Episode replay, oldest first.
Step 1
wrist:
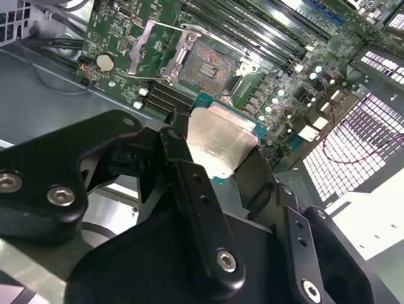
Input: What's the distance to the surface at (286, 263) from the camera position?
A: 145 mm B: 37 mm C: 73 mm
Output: C: 73 mm
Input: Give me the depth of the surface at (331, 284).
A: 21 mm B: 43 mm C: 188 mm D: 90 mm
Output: D: 90 mm
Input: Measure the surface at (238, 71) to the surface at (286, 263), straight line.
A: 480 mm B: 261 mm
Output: B: 261 mm
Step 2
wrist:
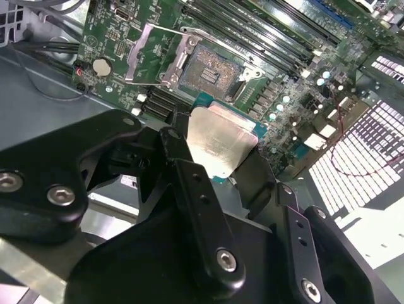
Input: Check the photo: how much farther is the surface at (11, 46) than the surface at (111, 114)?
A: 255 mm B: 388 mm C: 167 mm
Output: C: 167 mm
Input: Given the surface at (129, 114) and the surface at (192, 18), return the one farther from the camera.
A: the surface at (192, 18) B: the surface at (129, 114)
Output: A: the surface at (192, 18)
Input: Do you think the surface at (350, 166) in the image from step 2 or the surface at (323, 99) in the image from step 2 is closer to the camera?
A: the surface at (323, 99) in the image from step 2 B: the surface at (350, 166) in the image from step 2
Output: B: the surface at (350, 166) in the image from step 2
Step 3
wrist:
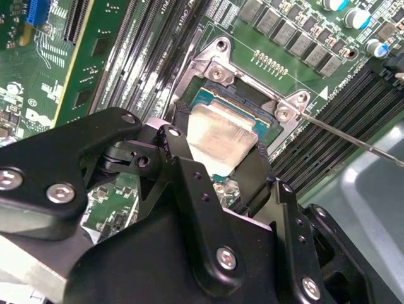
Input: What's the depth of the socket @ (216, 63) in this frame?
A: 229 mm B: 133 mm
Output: B: 133 mm
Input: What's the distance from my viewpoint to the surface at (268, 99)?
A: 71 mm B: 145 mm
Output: B: 145 mm
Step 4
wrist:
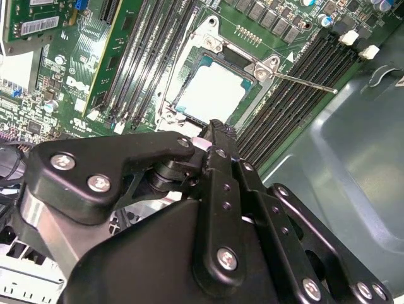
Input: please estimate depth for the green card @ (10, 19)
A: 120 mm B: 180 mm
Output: A: 120 mm
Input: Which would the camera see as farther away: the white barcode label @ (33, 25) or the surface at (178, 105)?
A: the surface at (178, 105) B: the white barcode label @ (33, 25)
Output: A: the surface at (178, 105)
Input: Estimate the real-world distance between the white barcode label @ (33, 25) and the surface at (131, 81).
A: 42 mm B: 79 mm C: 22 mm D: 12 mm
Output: B: 79 mm
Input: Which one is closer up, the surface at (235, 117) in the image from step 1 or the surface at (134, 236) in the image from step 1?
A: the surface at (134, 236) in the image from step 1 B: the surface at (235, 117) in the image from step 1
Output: A: the surface at (134, 236) in the image from step 1
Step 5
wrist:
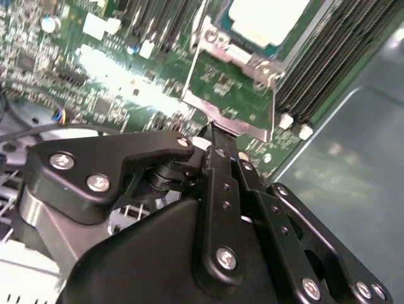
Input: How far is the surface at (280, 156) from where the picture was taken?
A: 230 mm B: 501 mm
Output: A: 230 mm
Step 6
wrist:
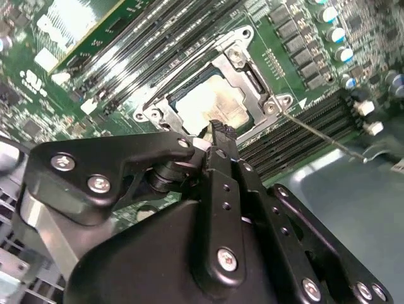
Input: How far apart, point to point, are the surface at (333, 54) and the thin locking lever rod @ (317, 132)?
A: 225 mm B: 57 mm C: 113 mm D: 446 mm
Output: B: 57 mm
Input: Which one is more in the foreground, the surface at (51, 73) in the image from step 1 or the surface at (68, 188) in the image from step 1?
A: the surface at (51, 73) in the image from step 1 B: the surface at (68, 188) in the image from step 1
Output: B: the surface at (68, 188) in the image from step 1
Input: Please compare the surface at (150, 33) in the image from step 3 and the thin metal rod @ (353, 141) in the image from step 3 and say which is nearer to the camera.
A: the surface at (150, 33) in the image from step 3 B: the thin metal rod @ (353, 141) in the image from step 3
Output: A: the surface at (150, 33) in the image from step 3
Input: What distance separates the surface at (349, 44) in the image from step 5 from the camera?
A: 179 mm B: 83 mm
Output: A: 179 mm
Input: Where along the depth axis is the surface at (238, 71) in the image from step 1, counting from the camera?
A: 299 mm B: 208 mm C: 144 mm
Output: A: 299 mm
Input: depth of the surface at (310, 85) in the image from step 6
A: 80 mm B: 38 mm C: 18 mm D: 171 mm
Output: D: 171 mm
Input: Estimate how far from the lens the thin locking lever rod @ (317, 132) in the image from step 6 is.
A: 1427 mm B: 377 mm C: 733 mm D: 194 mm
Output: D: 194 mm
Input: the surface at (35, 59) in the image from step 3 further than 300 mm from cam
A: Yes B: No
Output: B: No
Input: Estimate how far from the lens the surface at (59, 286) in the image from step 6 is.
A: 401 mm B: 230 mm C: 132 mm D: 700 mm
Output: B: 230 mm
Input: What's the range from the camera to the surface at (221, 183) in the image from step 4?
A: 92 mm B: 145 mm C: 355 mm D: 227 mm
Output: A: 92 mm
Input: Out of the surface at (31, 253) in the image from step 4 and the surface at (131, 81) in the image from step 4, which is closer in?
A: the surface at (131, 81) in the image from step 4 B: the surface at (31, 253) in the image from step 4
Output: A: the surface at (131, 81) in the image from step 4
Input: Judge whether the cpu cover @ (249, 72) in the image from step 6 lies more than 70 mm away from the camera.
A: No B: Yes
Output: B: Yes
